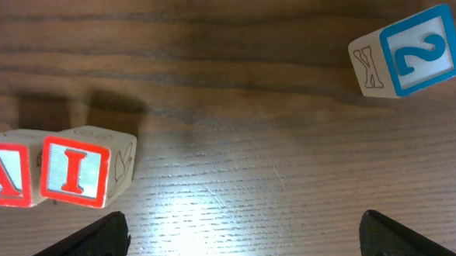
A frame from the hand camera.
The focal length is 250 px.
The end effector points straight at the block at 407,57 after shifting 6.9 centimetres right and 5.9 centimetres up.
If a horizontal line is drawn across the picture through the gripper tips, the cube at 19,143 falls above it.
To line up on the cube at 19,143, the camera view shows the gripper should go up.
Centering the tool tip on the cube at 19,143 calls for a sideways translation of 9.7 centimetres left.
